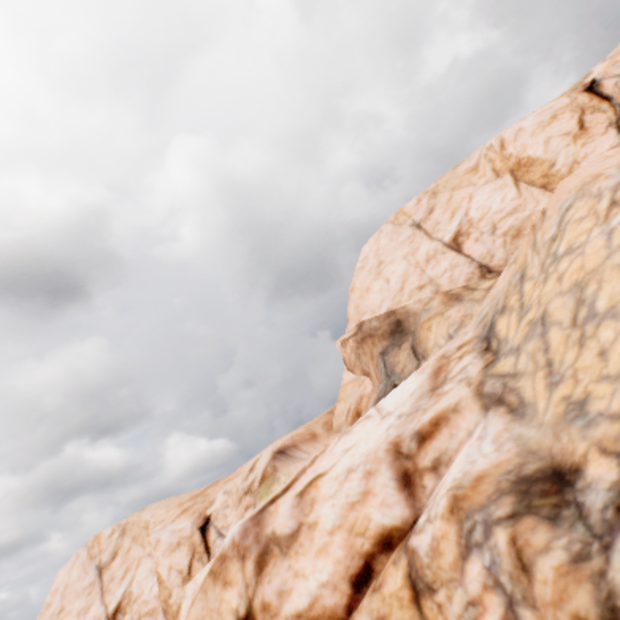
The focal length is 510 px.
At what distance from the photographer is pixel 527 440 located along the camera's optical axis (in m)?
11.2

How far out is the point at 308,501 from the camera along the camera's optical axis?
14158 mm

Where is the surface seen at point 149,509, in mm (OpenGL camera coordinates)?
(-13373, -16337, -46373)

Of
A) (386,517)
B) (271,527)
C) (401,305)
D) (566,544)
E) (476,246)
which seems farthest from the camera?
(401,305)

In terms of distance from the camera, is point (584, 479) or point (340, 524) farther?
point (340, 524)

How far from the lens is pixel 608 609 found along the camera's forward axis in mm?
8428

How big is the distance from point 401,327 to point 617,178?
22.6m

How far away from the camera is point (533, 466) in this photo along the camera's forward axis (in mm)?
10648

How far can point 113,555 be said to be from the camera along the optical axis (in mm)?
46918

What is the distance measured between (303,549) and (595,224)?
10.7 meters

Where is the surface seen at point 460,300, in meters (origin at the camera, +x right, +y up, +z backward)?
(8.65, 0.74, -28.88)

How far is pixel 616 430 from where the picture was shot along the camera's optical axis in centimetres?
943

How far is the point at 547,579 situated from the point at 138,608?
1594 inches

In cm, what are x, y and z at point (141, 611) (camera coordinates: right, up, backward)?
(-1219, -2156, -4148)

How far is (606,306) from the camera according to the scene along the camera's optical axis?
10.5 meters

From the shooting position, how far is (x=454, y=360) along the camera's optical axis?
15088 millimetres

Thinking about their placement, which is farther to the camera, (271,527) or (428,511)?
(271,527)

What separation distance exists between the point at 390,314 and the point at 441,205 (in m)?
10.1

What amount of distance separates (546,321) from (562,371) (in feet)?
4.52

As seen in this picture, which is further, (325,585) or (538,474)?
(325,585)

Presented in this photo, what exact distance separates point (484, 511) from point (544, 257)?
6.59m

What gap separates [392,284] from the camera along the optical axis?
1510 inches

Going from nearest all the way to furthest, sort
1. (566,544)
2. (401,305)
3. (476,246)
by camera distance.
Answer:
(566,544), (476,246), (401,305)
